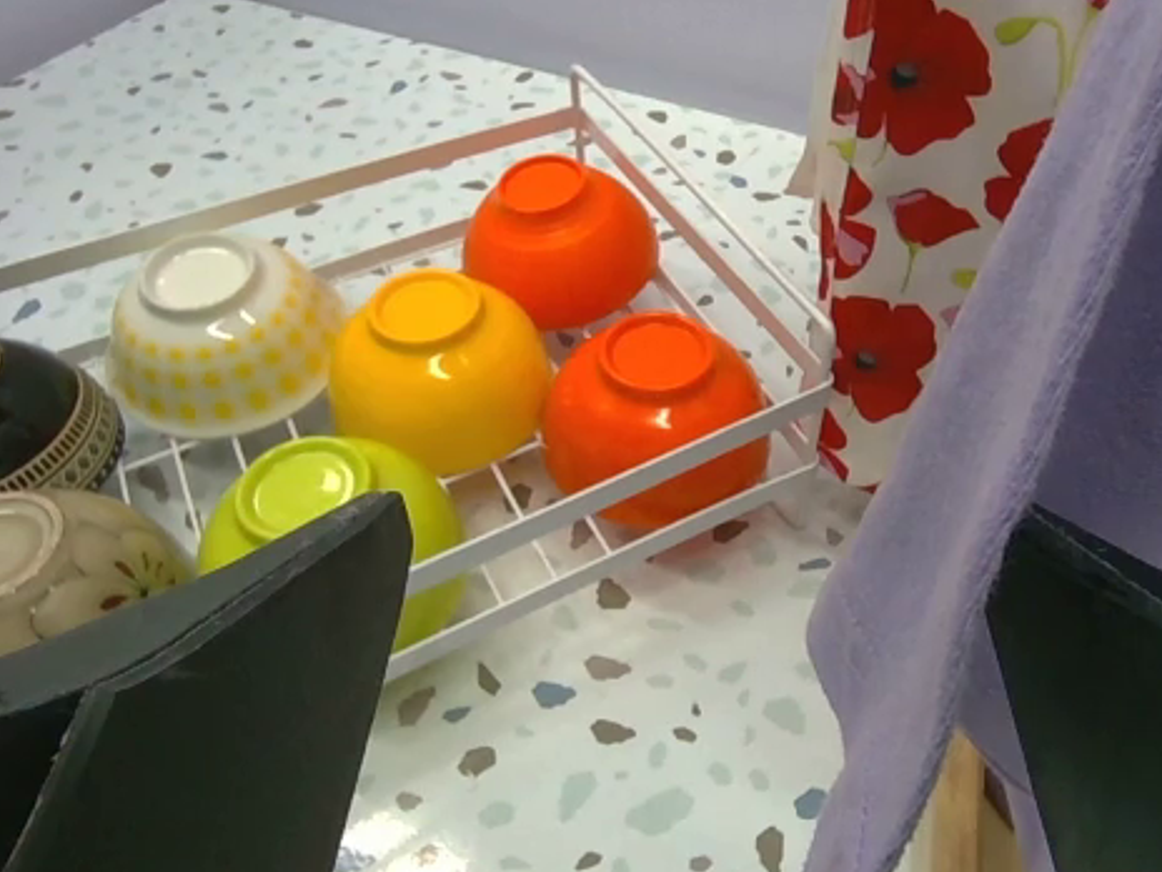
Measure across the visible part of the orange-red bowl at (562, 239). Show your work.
Actual size ≈ 9.1 cm
Edges: (493, 190), (632, 294)
Size in the image = sqrt((632 - 493)^2 + (294 - 190)^2) = 174 px
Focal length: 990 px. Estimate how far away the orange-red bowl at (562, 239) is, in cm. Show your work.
Distance from the camera = focal length * actual size / size in the image = 990 * 9.1 / 174 = 51.8 cm
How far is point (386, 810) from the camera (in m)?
0.399
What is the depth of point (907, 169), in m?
0.370
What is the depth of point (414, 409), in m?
0.443
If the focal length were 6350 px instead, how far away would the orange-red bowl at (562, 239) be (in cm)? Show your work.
Distance from the camera = focal length * actual size / size in the image = 6350 * 9.1 / 174 = 332.1 cm
